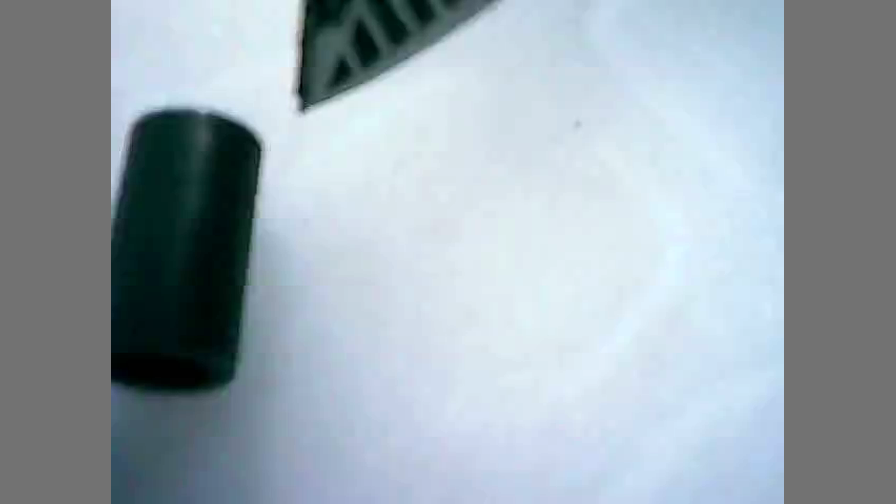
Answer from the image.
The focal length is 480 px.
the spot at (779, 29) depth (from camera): 0.148 m.
